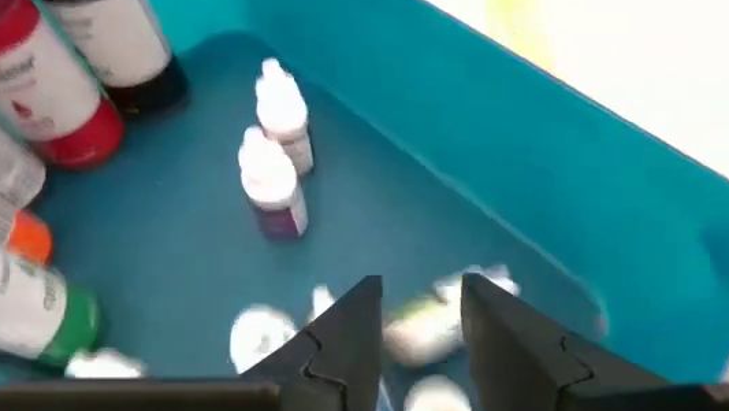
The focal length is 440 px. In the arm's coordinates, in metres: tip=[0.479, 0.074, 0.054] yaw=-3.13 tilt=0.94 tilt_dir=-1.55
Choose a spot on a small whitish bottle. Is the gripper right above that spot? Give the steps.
Small whitish bottle: at (426, 328)
Going straight down, the gripper lands at: (420, 340)
Gap right in the image ≈ 0.002 m
Gap up in the image ≈ 0.003 m
Image right, in the arm's axes = (cos(yaw), sin(yaw)) = (cos(-3.13), sin(-3.13)) = (-1.000, -0.012)
Image up, in the arm's axes = (-sin(yaw), cos(yaw)) = (0.012, -1.000)
Move = gap right × image right + gap up × image up = 0.002 × (-1.000, -0.012) + 0.003 × (0.012, -1.000) = (-0.002, -0.003) m
Goal = tip + move = (0.479, 0.074) + (-0.002, -0.003) = (0.477, 0.071) m
Distance to move = √((-0.002)² + (-0.003)²) = 0.004 m
Lined up (within 0.02 m)? 0.004 < 0.02, so yes
